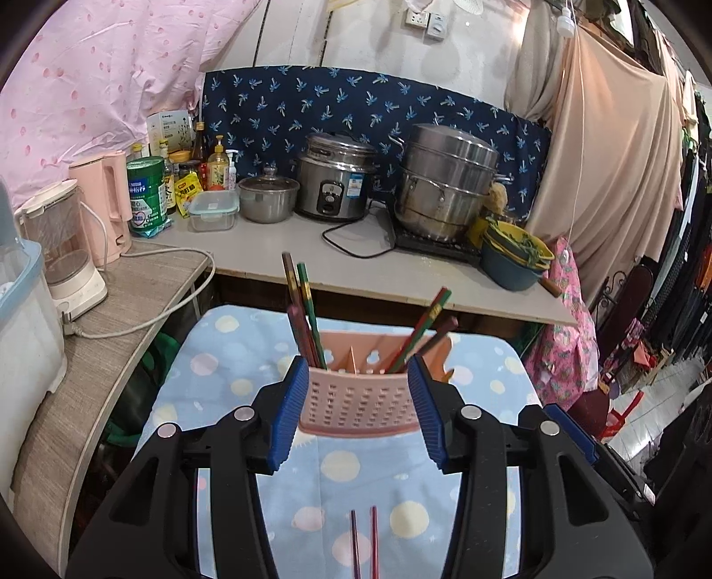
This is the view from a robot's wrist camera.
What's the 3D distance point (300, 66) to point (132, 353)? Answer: Approximately 102.2 cm.
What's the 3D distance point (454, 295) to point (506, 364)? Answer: Approximately 21.5 cm.
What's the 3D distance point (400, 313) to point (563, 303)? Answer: Approximately 64.0 cm.
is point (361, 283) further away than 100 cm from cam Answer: No.
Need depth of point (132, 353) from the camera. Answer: Approximately 29.3 cm.
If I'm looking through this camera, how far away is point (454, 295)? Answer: Approximately 64.1 cm.
